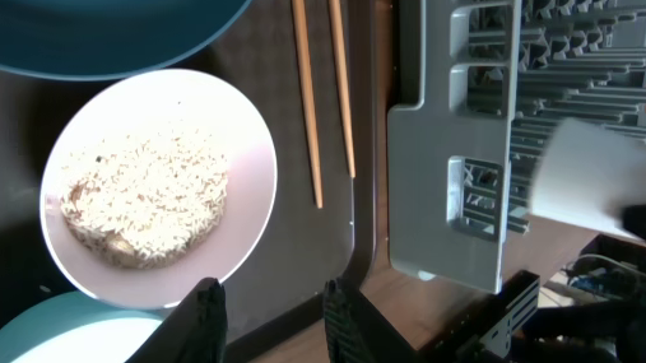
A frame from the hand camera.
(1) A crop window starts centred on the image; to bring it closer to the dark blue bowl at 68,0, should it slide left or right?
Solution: left
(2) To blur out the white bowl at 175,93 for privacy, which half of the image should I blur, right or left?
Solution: left
